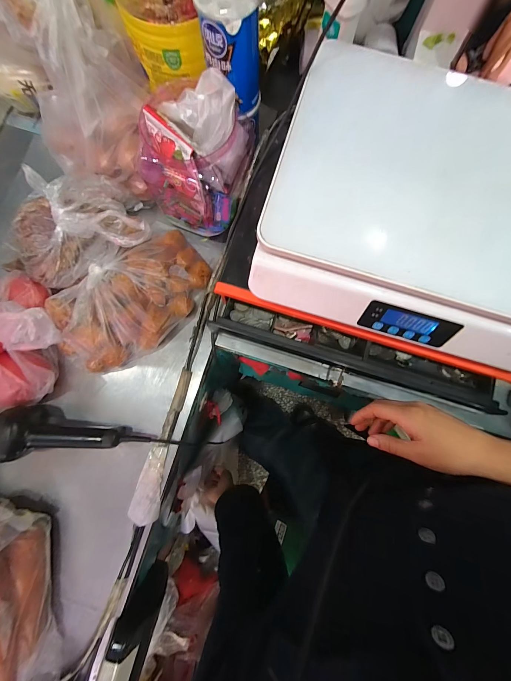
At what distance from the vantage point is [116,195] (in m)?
0.437

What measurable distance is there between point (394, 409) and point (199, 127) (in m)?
0.403

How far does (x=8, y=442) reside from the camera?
357 millimetres

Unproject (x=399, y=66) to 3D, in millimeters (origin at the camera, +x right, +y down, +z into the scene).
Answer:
(156, -299, 304)

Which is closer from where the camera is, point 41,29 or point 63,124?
point 41,29

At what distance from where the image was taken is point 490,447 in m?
0.267

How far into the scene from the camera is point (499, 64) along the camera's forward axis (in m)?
0.299

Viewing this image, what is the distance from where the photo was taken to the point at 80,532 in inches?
18.55

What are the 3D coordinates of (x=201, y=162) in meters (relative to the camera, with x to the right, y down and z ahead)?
(-0.065, -0.216, 0.340)

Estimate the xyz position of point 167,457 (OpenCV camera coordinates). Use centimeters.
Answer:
(-13.4, 17.8, 42.6)

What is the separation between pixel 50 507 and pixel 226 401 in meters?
0.345

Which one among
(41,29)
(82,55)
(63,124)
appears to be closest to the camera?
(41,29)

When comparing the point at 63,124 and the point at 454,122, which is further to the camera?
the point at 63,124

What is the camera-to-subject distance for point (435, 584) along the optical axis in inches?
7.46

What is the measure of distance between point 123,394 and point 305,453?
0.397 meters

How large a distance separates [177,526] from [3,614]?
1.273ft

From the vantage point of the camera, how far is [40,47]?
1.026ft

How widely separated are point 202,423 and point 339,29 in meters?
0.644

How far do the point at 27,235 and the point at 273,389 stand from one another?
1.039m

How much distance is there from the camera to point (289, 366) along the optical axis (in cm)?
45.5

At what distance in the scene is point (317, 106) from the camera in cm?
31.0

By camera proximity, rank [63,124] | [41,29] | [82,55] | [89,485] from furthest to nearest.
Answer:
[89,485] > [63,124] > [82,55] > [41,29]
